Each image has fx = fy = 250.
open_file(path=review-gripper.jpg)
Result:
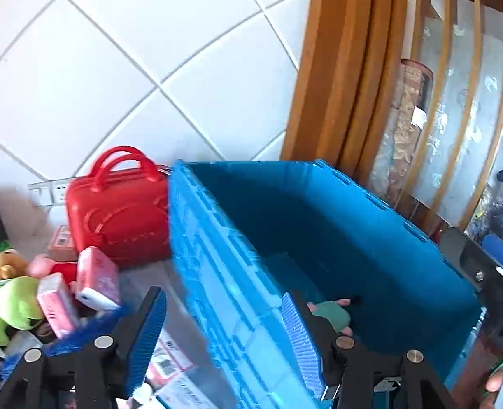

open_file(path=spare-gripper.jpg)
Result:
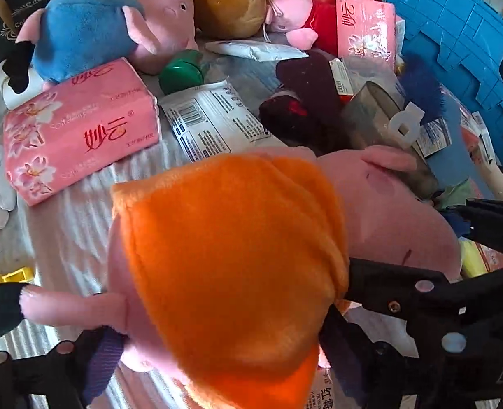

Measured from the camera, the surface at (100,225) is 6 in away.
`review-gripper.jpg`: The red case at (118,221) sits 19 in from the camera.
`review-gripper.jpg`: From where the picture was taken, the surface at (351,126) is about 35 in away.
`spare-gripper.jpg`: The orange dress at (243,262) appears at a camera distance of 3 in.
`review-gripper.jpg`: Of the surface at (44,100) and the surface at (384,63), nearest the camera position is the surface at (44,100).
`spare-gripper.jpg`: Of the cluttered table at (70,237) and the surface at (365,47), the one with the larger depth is the surface at (365,47).
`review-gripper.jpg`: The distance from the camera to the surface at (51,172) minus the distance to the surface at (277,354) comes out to 14 in.
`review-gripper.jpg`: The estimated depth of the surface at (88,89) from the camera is 20 in.
